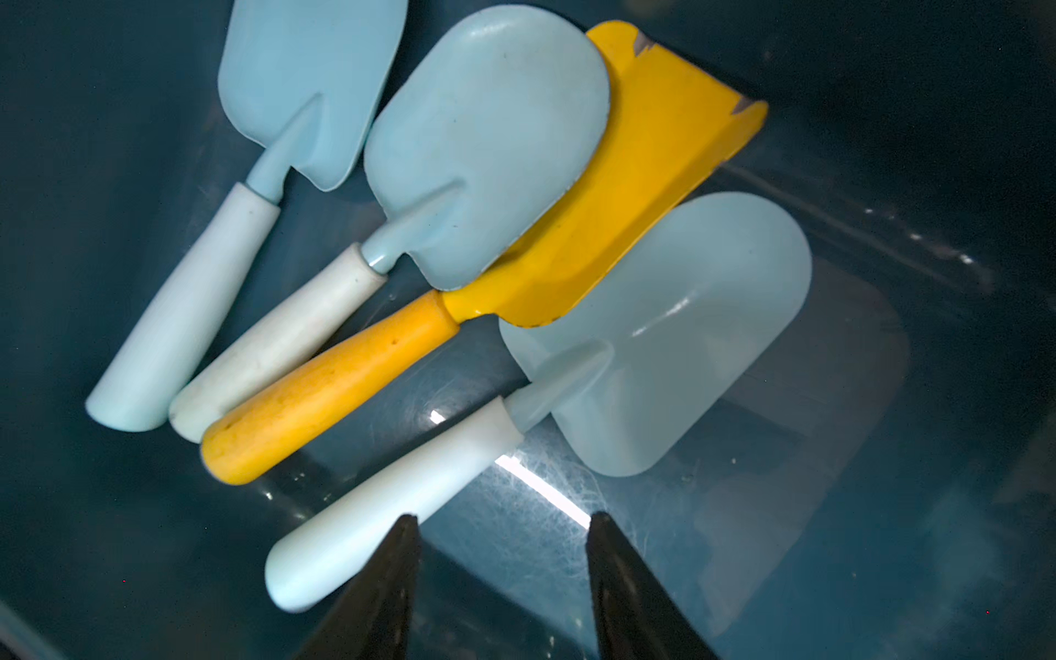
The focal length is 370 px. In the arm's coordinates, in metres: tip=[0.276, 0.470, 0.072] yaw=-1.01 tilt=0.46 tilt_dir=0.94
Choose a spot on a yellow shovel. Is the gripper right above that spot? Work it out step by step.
Yellow shovel: pixel (683, 122)
Going straight down, the gripper lands at: (535, 457)
Gap right in the picture: about 0.047 m
Gap up in the picture: about 0.109 m
Picture right, in the arm's axes = (cos(yaw), sin(yaw)) = (cos(-1.01), sin(-1.01)) = (0.532, -0.847)
Picture up, in the arm's axes = (-sin(yaw), cos(yaw)) = (0.847, 0.532)
Move = gap right * picture right + gap up * picture up = 0.047 * (0.532, -0.847) + 0.109 * (0.847, 0.532) = (0.117, 0.018) m
Target = tip + move = (0.276, 0.470) + (0.117, 0.018) = (0.393, 0.488) m
Distance to move = sqrt(0.117^2 + 0.018^2) = 0.118 m
Lined up (within 0.02 m)? 0.118 >= 0.02, so no
